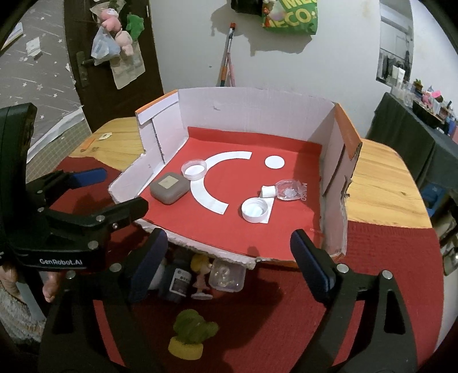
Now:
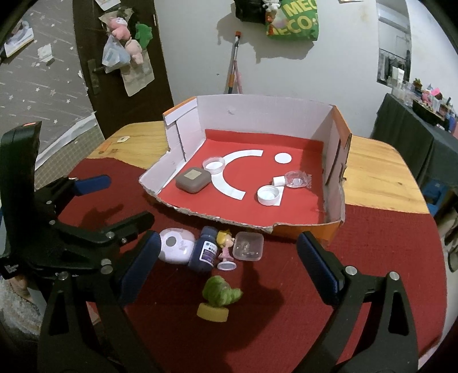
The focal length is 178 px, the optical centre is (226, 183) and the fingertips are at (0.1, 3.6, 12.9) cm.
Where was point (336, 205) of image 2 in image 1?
[337, 229]
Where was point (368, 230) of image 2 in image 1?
[369, 252]
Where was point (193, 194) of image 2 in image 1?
[168, 205]
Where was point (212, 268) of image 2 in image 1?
[185, 298]
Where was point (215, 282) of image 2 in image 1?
[187, 317]
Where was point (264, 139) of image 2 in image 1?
[254, 139]
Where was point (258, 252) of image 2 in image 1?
[238, 283]
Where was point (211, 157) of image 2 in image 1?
[191, 160]
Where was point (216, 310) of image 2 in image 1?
[188, 347]
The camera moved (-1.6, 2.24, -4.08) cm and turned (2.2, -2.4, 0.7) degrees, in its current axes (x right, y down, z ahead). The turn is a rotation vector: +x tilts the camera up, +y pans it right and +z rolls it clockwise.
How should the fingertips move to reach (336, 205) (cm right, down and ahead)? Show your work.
Match in image 1: (337, 229)
Lens distortion: too large to triangulate
Depth by eye ≈ 18.3 cm
Right of the camera ≈ 13.2 cm
Down from the camera ≈ 2.6 cm
From the fingertips = (right, down, depth) − fingertips = (13.2, 2.6, 18.3) − (0.1, 3.6, 12.9) = (13.1, -1.0, 5.4) cm
Between the fingers? no
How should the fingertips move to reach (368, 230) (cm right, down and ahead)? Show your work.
Match in image 1: (369, 252)
Lens distortion: too large to triangulate
Depth by eye ≈ 18.5 cm
Right of the camera ≈ 20.1 cm
Down from the camera ≈ 6.6 cm
From the fingertips = (right, down, depth) − fingertips = (20.1, 6.6, 18.5) − (0.1, 3.6, 12.9) = (20.0, 3.0, 5.6) cm
Between the fingers? no
